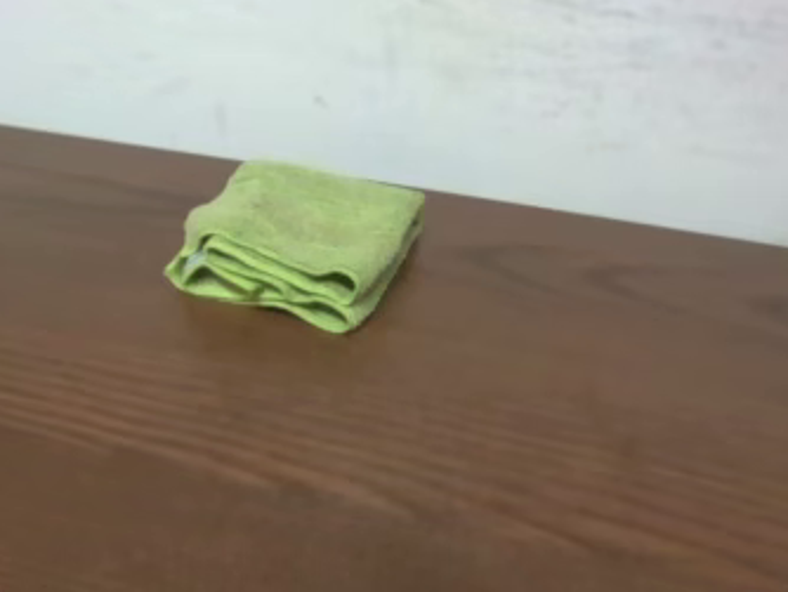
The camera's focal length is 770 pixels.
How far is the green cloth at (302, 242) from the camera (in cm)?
46.9
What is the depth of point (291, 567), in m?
0.302
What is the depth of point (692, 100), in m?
0.563
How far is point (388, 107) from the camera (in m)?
0.618
